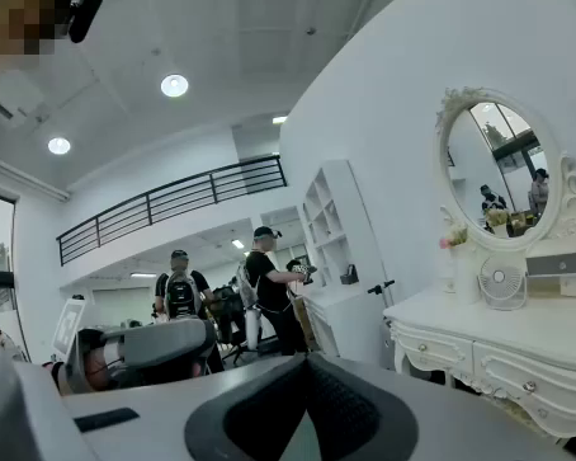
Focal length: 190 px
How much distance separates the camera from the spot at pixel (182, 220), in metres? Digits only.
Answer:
3.79
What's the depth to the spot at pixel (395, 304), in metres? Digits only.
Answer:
1.39
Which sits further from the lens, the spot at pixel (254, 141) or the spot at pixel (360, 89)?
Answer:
spot at pixel (254, 141)
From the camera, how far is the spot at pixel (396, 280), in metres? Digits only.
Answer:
1.32
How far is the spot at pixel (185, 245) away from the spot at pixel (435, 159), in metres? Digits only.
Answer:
4.46
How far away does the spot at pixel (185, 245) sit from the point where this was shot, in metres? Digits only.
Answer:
4.03
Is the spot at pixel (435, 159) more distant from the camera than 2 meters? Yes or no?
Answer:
No
